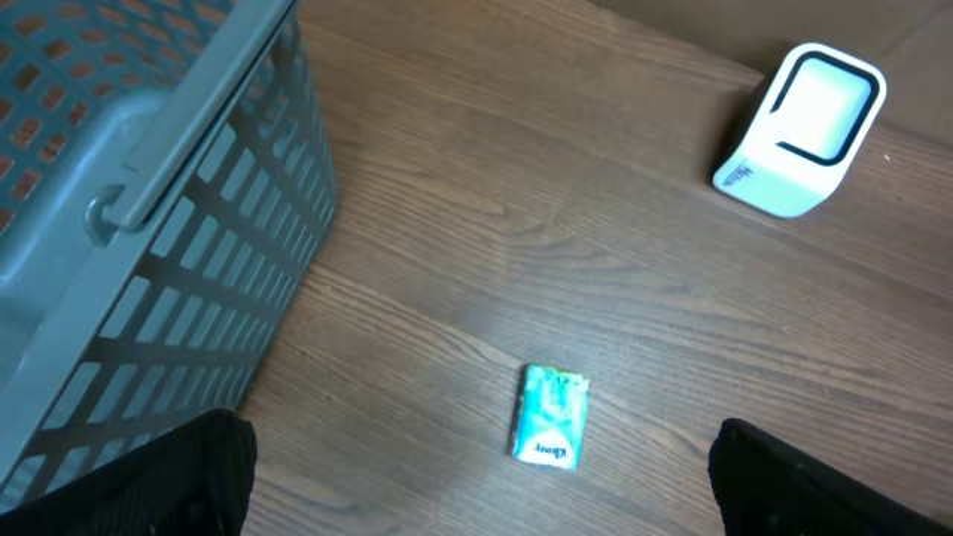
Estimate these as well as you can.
Operator: am i left of the white barcode scanner at [782, 171]
(yes/no)
Robot: Yes.
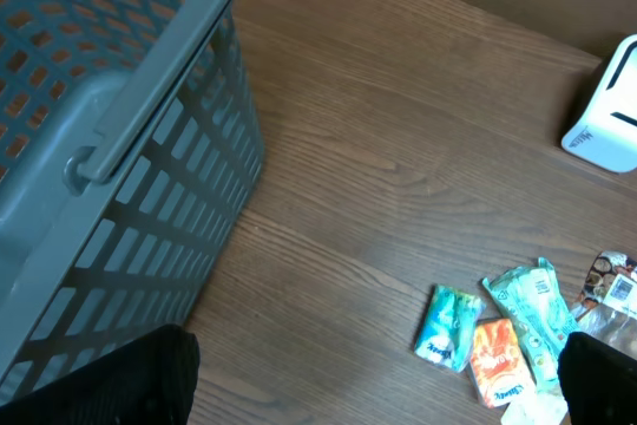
Operator: am i left of the white barcode scanner at [616, 136]
(yes/no)
Robot: Yes.
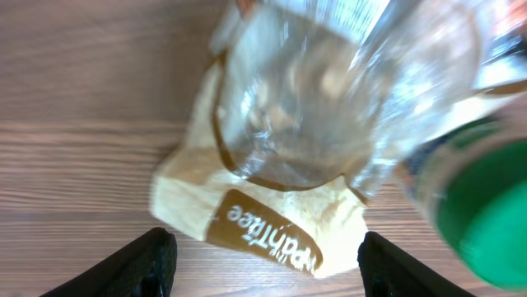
Operator: am i left of the lid at [482, 213]
(yes/no)
Robot: Yes.
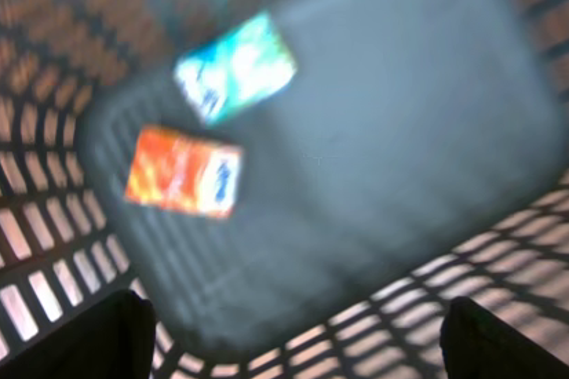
Operator: am i left of the orange packet at [185, 168]
(yes/no)
Robot: No.
